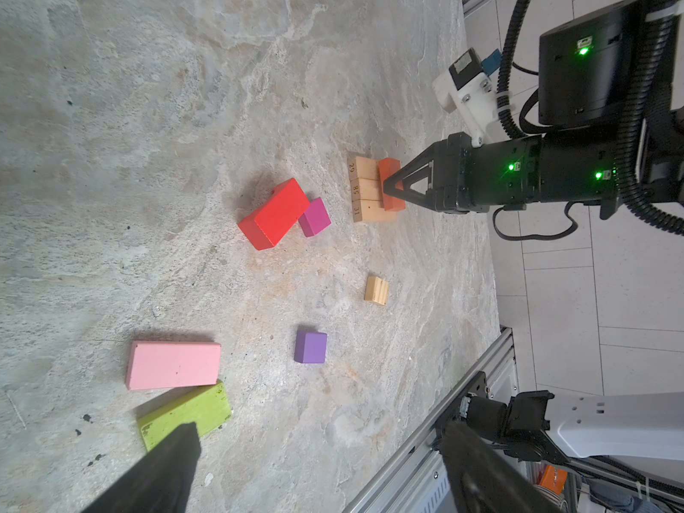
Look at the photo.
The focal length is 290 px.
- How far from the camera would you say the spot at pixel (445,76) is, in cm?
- 32.0 cm
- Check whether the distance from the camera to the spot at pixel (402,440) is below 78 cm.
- Yes
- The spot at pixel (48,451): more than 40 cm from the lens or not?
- No
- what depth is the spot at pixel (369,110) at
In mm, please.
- 407 mm
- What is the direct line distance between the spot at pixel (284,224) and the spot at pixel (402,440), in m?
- 0.343 m
